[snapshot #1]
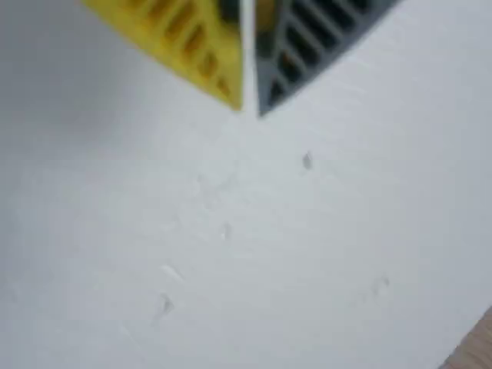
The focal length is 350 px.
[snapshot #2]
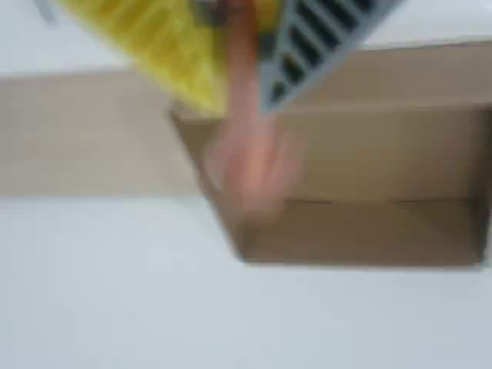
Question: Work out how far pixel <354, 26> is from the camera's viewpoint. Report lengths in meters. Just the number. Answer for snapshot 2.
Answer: 0.064

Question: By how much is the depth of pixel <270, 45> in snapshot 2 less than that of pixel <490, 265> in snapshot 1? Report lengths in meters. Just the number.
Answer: 0.110

